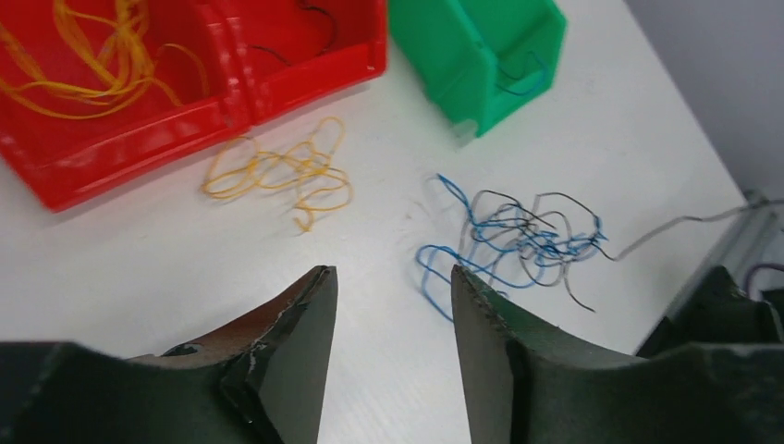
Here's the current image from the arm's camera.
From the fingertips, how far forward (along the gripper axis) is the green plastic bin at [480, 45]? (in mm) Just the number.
218
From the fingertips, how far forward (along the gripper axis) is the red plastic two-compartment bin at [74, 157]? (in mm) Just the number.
73
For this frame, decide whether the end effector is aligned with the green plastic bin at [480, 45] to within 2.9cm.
no
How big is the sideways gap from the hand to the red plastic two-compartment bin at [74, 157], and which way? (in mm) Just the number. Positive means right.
-162
